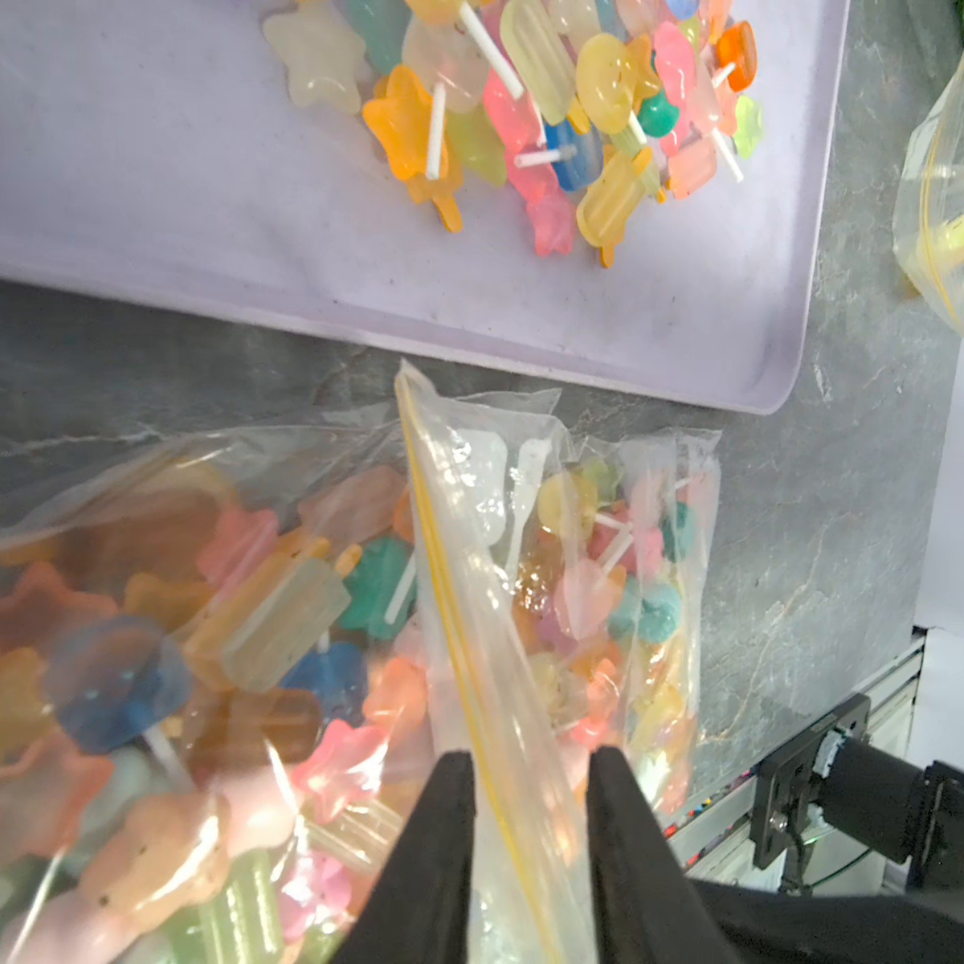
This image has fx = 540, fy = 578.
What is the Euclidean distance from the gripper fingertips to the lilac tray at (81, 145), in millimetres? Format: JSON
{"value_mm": 130}
